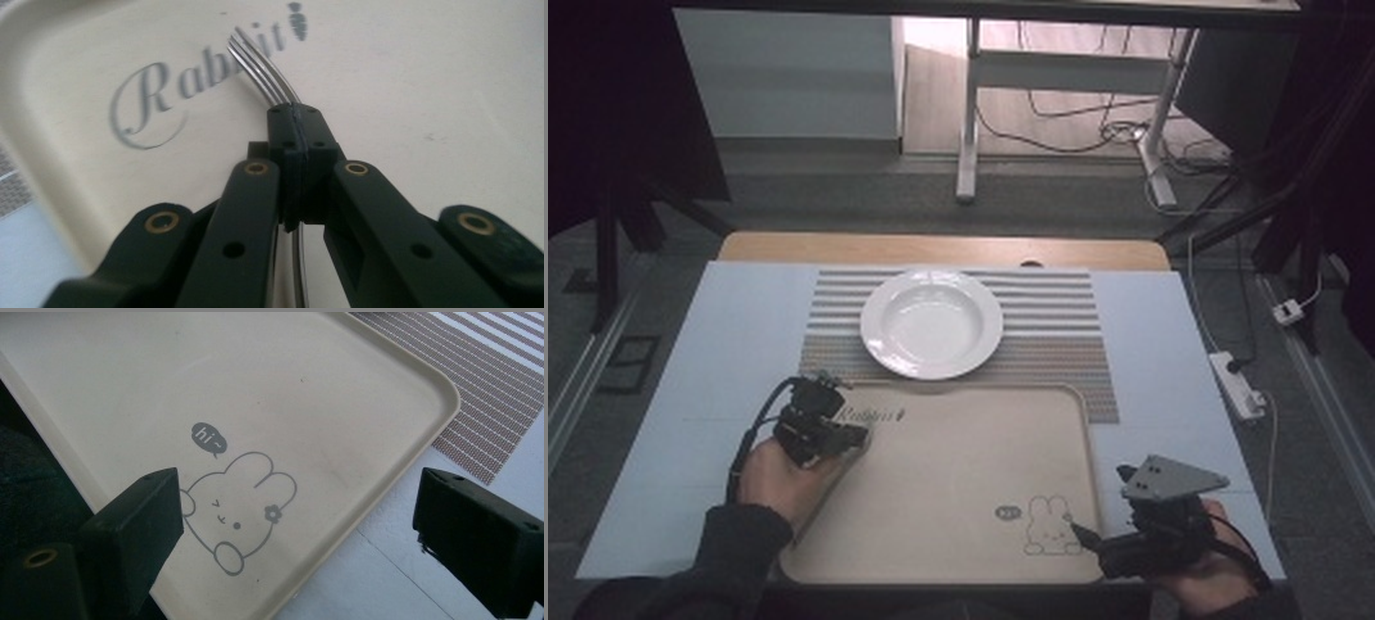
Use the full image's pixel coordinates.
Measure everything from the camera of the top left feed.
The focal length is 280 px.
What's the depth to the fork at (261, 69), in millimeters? approximately 126 mm
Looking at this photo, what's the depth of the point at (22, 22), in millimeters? approximately 101 mm
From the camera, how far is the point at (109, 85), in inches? approximately 4.4 in
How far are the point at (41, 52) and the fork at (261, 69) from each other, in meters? approximately 0.086 m
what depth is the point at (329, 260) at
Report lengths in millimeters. approximately 122 mm
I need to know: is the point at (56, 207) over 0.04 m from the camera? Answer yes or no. yes
